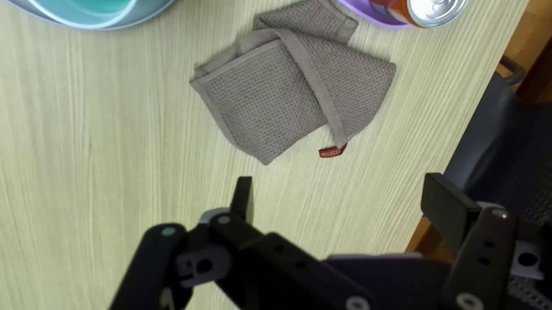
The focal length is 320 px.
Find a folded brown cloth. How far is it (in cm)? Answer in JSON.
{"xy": [293, 82], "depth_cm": 37.1}
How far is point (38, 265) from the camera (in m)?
0.514
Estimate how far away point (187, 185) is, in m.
0.457
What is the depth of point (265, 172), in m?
0.454
